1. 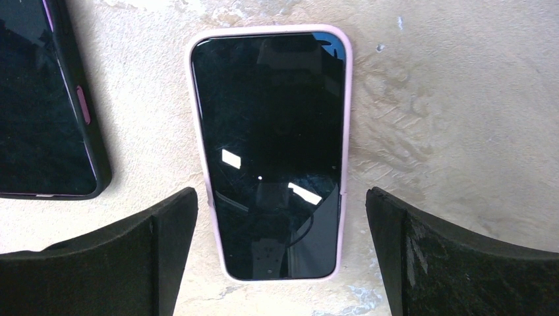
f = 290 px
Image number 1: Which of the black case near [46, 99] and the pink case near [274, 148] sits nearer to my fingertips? The nearer one: the pink case.
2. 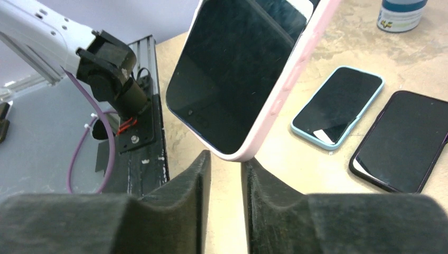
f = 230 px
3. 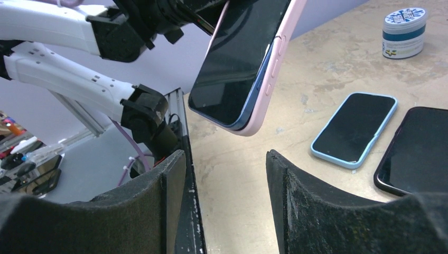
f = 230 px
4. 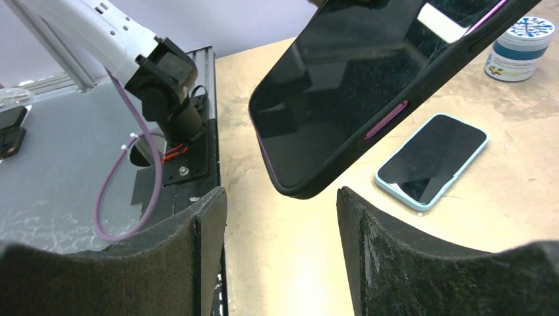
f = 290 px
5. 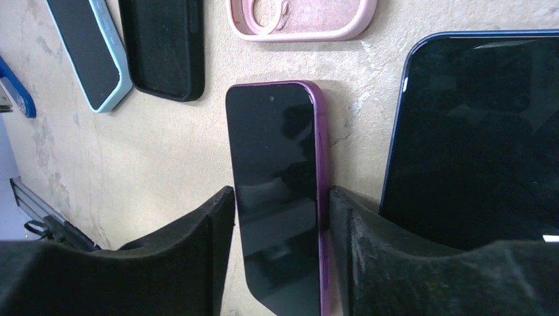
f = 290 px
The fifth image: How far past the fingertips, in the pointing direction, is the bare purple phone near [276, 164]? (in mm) Roughly 14 millimeters.
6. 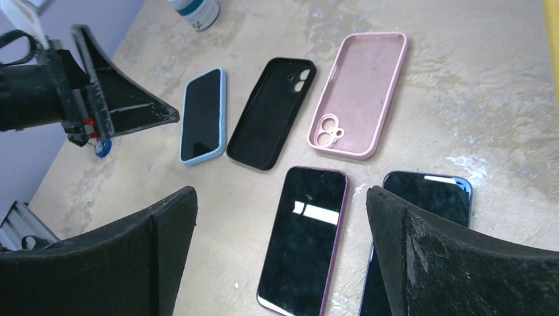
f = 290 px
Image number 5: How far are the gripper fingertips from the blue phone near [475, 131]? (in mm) 89 millimeters.
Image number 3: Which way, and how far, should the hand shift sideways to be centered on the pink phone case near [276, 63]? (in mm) Just about 31 millimeters right.
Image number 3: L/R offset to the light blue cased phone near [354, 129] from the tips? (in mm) 192 millimeters right, more or less.
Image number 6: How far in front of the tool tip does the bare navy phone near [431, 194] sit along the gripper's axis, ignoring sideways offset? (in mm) Approximately 49 millimeters.
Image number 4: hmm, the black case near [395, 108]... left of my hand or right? Looks like right.
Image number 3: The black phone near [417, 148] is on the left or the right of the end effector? Right.
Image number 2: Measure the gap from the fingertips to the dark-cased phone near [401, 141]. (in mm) 250 millimeters, roughly.
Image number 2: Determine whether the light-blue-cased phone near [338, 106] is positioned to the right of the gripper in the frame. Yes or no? Yes.
